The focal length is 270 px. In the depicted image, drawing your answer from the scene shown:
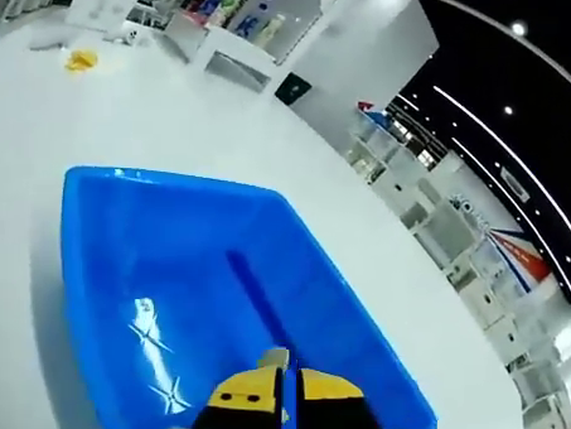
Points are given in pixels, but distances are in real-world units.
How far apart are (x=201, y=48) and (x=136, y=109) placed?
57.1 cm

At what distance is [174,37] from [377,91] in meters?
2.552

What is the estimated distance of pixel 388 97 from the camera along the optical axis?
302.6 centimetres

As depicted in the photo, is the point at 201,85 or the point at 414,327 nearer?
the point at 414,327

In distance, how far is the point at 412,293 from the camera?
456 mm

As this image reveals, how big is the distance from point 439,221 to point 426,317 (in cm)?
179.4

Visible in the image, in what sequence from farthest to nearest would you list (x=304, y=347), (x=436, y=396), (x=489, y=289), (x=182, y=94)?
(x=489, y=289) > (x=182, y=94) > (x=436, y=396) > (x=304, y=347)

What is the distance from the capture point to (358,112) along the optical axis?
248.2cm

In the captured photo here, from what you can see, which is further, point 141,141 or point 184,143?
point 184,143

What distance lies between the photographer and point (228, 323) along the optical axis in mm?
186

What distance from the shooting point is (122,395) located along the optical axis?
0.101m

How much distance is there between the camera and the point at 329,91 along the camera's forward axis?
2.523m

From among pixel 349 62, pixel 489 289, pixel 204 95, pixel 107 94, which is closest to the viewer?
pixel 107 94

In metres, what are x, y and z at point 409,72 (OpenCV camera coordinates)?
(1.573, -1.882, 2.836)

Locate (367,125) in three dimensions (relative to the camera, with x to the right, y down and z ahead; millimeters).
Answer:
(793, -884, 2427)

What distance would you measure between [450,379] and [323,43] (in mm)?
3105

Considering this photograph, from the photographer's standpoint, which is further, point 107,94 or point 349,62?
point 349,62

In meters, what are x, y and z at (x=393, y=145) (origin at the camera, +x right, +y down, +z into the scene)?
(0.992, -0.651, 2.263)

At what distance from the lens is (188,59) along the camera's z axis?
0.806 meters

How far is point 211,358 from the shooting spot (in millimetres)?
154

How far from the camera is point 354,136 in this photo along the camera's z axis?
2.495 meters

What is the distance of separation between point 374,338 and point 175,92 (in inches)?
22.39

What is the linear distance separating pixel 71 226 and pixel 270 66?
1.049m
